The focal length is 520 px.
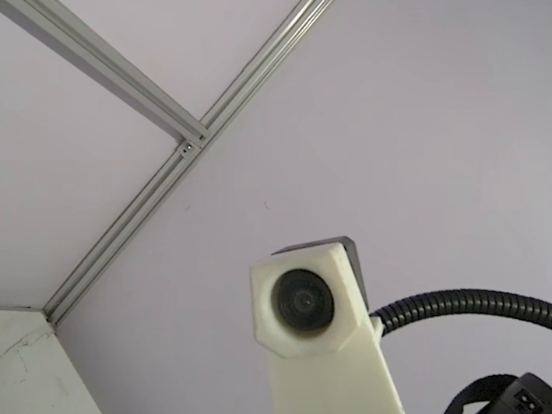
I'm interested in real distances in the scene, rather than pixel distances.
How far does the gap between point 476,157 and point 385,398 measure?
0.64 meters

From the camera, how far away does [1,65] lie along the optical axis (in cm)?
52.5

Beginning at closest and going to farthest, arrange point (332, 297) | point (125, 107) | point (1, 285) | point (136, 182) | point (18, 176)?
1. point (332, 297)
2. point (18, 176)
3. point (125, 107)
4. point (1, 285)
5. point (136, 182)

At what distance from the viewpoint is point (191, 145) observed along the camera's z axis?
86.6 centimetres

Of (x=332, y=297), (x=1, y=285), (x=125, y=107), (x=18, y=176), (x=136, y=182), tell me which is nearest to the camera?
(x=332, y=297)

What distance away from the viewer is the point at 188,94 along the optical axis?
78.3 centimetres

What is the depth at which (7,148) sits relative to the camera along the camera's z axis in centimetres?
60.3

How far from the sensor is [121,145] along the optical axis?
76.4 cm

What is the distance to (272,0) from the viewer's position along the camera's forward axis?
0.79 m

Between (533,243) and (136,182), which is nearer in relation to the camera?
(533,243)

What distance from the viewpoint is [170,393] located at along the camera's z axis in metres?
0.83

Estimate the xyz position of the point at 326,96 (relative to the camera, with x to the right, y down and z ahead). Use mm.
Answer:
(74, -167, 842)

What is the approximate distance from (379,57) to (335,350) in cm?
70.8

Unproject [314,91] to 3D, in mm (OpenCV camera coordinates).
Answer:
(56, -176, 848)

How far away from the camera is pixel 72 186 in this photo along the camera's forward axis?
0.74 meters

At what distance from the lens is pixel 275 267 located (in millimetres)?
184

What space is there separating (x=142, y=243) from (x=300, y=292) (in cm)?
74.3

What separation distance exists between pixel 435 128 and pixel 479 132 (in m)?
0.06

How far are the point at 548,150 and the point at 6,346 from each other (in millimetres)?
784

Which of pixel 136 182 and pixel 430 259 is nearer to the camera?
pixel 430 259

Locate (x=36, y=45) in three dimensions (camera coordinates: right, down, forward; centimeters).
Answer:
(-26.5, -16.7, 54.1)

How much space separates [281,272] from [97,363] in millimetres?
781

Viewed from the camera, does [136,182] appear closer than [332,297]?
No
